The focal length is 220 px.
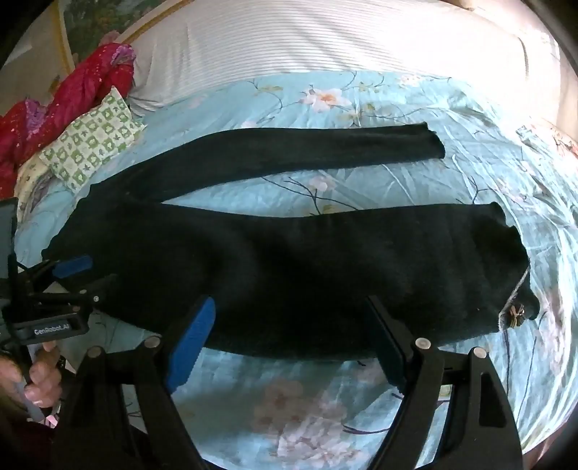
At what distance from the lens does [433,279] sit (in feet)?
0.384

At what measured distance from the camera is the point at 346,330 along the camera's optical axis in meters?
0.114

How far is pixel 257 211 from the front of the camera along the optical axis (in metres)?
0.184

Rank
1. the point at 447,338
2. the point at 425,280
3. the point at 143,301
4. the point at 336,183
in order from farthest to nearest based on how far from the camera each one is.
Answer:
the point at 336,183, the point at 143,301, the point at 425,280, the point at 447,338

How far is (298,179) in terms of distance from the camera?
196 millimetres

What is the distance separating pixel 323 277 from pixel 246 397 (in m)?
0.088

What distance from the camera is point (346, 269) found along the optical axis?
0.436ft

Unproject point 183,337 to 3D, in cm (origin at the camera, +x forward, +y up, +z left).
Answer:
(7.4, -3.7, 4.0)

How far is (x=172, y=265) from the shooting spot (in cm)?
15.8

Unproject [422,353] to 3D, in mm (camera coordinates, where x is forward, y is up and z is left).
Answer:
(63, -41, -49)

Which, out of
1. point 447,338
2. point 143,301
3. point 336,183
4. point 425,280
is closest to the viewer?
point 447,338

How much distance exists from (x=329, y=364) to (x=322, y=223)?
0.306ft

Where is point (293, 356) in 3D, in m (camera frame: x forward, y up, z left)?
(0.113, -0.065, -0.003)

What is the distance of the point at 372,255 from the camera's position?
0.441 ft

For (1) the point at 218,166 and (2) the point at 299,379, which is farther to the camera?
(1) the point at 218,166

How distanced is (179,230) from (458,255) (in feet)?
0.712

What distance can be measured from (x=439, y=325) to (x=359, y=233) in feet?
0.265

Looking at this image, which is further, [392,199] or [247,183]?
[247,183]

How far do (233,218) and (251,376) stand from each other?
0.116m

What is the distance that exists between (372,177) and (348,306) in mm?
119

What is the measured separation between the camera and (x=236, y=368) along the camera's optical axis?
11.6 cm

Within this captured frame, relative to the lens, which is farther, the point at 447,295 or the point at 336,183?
the point at 336,183

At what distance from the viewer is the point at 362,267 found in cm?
13.1
